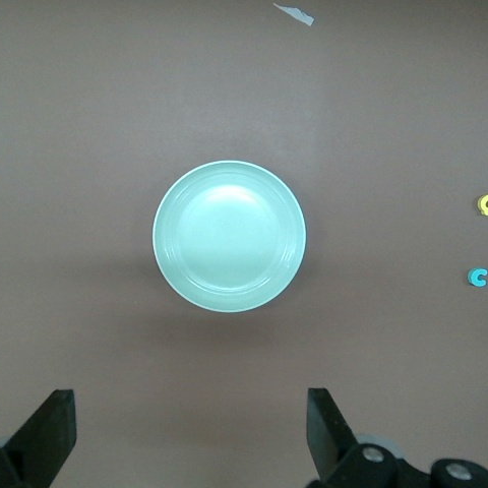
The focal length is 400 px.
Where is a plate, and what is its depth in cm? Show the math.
Position in the image: (228, 229)
Endpoints: (153, 236), (305, 236)
Size in the image = 305 - 153 = 152 px
True size: about 19.8 cm
Depth = focal length * true size / size in the image = 400 * 19.8 / 152 = 52.1 cm
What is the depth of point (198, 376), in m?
0.563
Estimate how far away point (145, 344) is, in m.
0.557
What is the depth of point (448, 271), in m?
0.540
